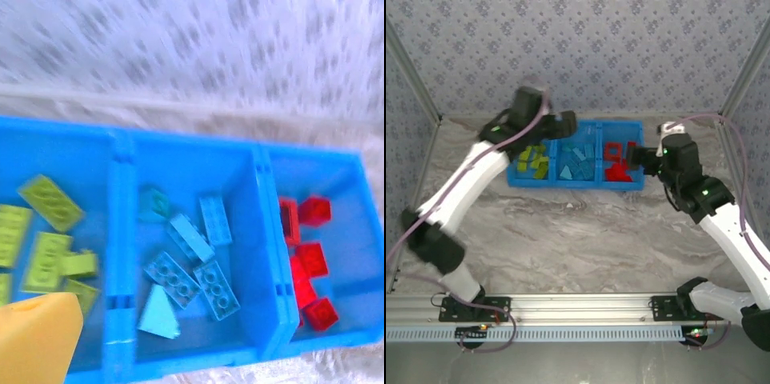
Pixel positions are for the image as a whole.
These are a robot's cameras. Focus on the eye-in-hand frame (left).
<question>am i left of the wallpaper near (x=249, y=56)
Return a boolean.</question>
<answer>True</answer>
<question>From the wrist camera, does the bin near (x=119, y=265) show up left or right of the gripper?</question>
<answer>left</answer>
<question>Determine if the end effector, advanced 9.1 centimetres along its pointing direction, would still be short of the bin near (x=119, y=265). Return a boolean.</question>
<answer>True</answer>
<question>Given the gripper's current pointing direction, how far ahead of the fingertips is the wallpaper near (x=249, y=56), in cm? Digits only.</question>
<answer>43.9</answer>
